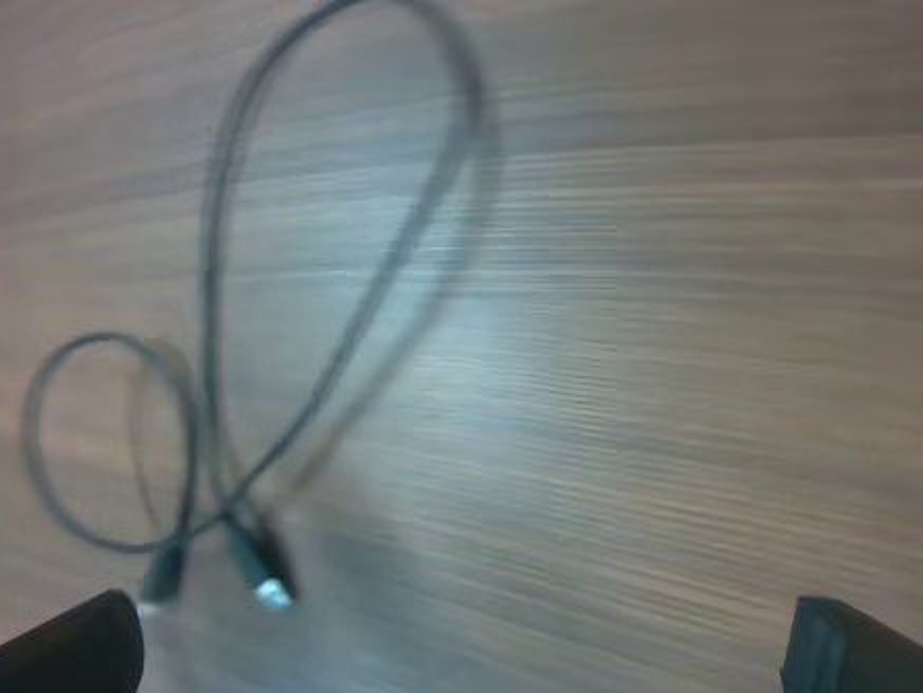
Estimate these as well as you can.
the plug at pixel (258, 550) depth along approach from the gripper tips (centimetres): 17.5
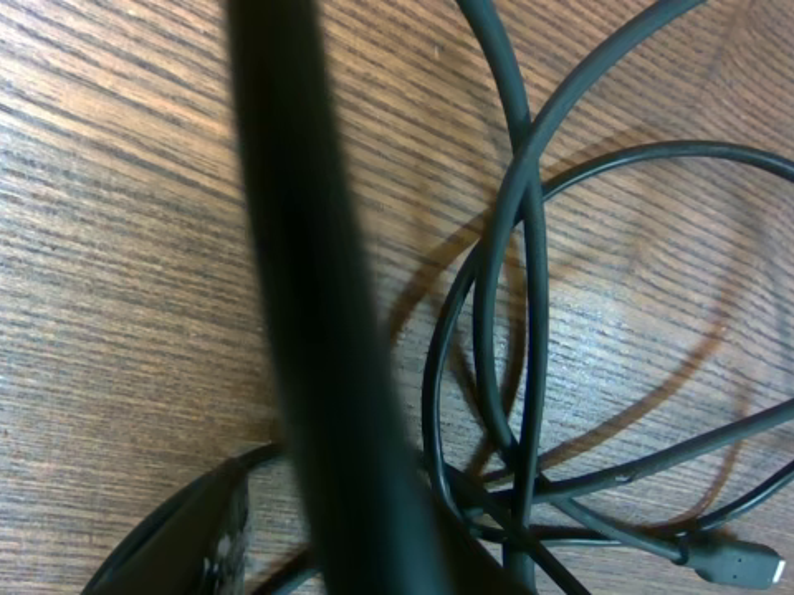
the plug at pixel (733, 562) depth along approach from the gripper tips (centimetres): 3.4
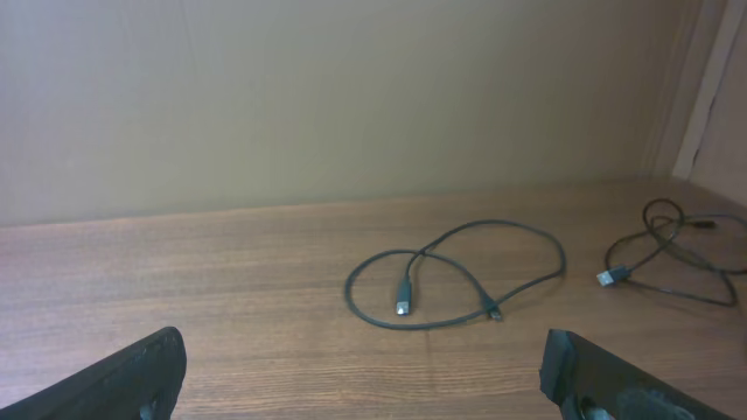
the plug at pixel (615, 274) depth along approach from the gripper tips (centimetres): 25.9
